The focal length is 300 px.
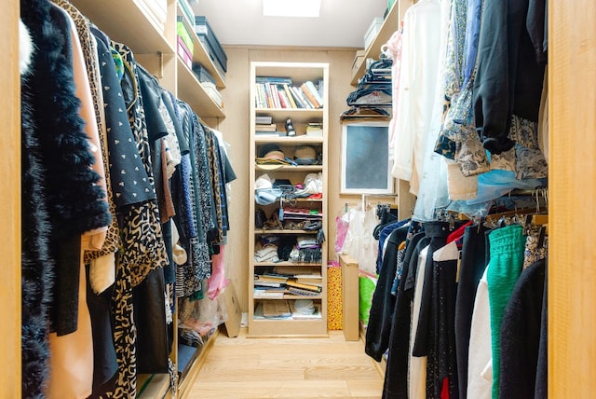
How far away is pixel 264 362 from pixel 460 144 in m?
1.73

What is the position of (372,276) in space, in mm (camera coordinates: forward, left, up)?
(2004, -500, -512)

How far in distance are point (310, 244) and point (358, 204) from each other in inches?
19.7

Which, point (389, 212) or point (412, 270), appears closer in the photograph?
point (412, 270)

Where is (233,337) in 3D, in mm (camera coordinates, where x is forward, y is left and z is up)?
(2199, 474, -1012)

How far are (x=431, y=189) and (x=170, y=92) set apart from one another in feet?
3.75

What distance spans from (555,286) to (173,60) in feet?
5.01

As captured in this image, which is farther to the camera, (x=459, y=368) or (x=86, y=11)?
(x=86, y=11)

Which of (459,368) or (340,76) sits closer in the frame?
(459,368)

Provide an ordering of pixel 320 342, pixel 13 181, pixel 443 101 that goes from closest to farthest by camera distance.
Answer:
1. pixel 13 181
2. pixel 443 101
3. pixel 320 342

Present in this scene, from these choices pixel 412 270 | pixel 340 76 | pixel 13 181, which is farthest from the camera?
pixel 340 76

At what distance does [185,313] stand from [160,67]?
134cm

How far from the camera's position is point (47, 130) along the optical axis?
55 centimetres

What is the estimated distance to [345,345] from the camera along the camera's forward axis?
208 centimetres

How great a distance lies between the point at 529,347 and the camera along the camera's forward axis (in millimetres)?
659

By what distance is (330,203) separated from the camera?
8.18ft

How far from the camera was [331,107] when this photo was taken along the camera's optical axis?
2.53m

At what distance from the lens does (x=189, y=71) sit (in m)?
1.60

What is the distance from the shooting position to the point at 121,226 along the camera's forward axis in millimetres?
761

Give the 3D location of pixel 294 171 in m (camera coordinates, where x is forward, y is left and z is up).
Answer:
(2.46, 0.03, 0.23)

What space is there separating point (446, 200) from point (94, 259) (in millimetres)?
993

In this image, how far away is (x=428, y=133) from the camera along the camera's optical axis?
103cm

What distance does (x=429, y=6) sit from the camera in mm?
1103
